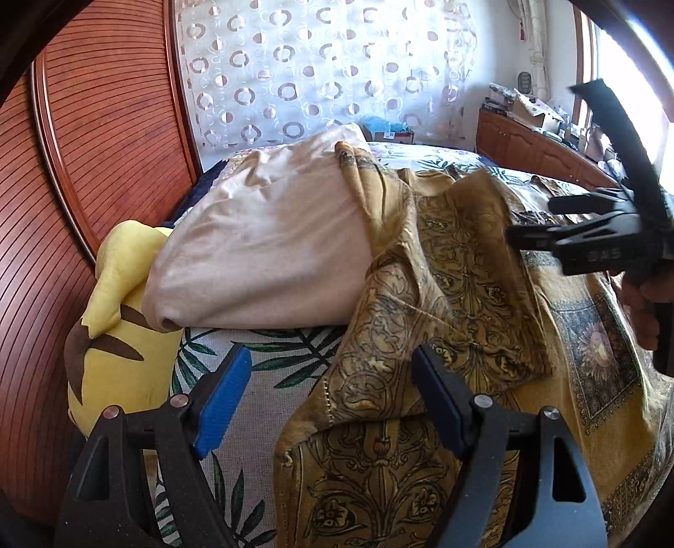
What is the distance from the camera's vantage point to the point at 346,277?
14.0 cm

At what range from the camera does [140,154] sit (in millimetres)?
574

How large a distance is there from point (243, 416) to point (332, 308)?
72 mm

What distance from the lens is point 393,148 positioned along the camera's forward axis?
1.164 metres

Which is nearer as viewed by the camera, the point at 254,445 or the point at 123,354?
the point at 254,445

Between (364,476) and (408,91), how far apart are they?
215.3 centimetres

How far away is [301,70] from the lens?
53.26 inches

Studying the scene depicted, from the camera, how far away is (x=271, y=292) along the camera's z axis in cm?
13.8

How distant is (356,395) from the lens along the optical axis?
102mm

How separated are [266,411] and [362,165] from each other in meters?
0.186

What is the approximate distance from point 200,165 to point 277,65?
3.408 ft

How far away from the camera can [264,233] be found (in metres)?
0.165

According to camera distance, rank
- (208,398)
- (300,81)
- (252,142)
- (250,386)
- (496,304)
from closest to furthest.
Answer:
(208,398) < (250,386) < (496,304) < (300,81) < (252,142)

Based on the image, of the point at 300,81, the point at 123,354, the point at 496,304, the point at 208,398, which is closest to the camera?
the point at 208,398

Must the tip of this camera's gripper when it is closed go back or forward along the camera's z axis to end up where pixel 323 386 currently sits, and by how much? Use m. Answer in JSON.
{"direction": "back", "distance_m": 0.027}

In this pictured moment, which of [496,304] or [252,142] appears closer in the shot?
[496,304]

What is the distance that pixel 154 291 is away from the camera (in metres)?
0.145

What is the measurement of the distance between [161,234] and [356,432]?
359mm

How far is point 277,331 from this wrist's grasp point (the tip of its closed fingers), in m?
0.033

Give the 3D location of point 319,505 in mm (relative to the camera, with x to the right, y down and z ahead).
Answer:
(-4, 92, 79)

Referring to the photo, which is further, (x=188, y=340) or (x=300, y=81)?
(x=300, y=81)

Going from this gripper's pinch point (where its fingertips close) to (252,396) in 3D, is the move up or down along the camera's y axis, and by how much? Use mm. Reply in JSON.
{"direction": "down", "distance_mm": 21}

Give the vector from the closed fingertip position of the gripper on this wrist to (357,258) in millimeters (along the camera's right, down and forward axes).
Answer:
(16, -49, 15)

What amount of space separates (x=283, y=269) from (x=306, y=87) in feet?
6.262

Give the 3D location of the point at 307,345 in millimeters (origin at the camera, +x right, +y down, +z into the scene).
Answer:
(-12, 33, 139)

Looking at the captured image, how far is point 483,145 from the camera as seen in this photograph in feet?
5.515

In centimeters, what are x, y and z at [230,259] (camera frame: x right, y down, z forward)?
(-6.1, -1.5, 15.1)
